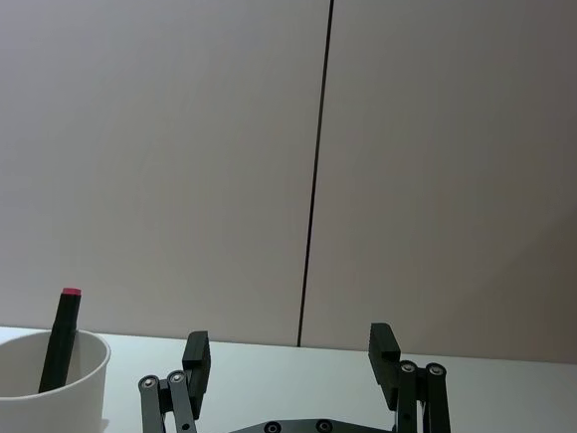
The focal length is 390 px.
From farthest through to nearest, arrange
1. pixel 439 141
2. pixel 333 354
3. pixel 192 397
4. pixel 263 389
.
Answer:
1. pixel 333 354
2. pixel 439 141
3. pixel 263 389
4. pixel 192 397

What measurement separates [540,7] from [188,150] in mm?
425

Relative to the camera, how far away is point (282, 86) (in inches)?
18.00

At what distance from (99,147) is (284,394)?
14.13 inches

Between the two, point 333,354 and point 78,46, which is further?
point 333,354

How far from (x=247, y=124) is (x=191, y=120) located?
0.07 metres

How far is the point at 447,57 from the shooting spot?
44.9cm

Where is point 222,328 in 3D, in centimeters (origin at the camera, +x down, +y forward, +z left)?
(15.0, 51.9, 8.9)

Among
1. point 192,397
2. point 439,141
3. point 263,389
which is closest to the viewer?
point 192,397

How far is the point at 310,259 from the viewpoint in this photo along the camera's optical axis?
50.1cm

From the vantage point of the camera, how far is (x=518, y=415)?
426mm

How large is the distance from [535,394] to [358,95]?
413mm

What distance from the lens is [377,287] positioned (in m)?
0.51

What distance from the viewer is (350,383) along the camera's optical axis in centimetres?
45.8

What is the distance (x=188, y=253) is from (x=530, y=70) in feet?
1.50

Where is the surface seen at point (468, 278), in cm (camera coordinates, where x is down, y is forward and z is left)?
(8.0, 50.8, -23.2)

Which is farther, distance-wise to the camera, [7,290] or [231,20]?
[7,290]

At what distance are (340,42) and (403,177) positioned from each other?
0.17 m

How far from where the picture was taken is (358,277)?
1.663ft

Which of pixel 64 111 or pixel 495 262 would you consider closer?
pixel 64 111

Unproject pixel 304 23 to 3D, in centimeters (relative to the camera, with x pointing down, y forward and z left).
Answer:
(-21.7, 44.3, -1.8)

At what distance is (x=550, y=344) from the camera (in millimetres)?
530

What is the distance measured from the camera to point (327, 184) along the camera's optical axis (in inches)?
18.96
